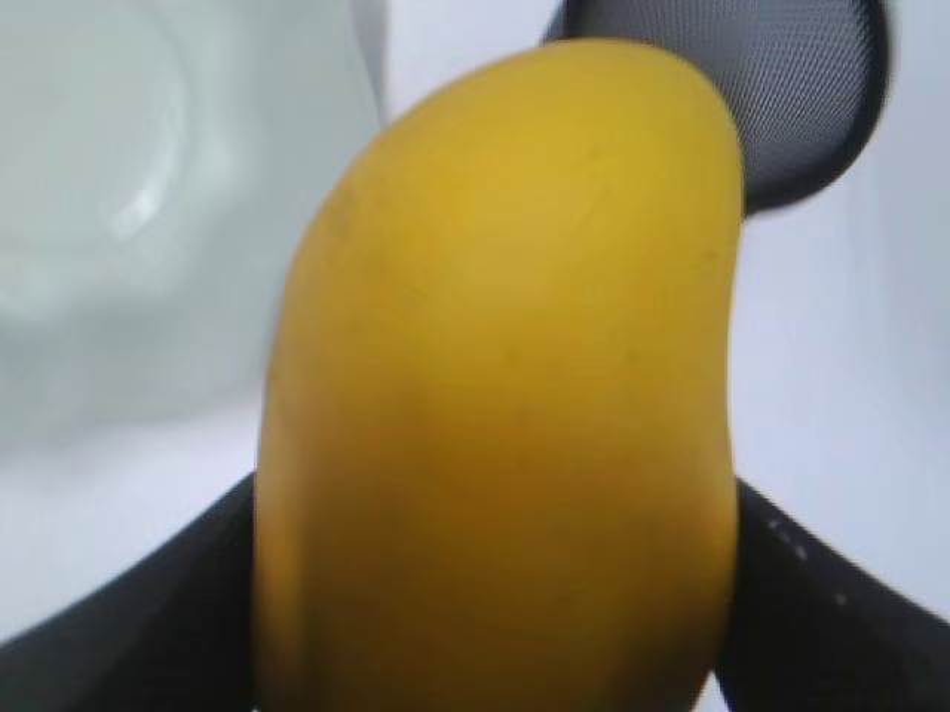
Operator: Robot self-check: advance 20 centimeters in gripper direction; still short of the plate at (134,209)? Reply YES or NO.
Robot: NO
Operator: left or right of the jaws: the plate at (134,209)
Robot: Left
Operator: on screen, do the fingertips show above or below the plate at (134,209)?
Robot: Below
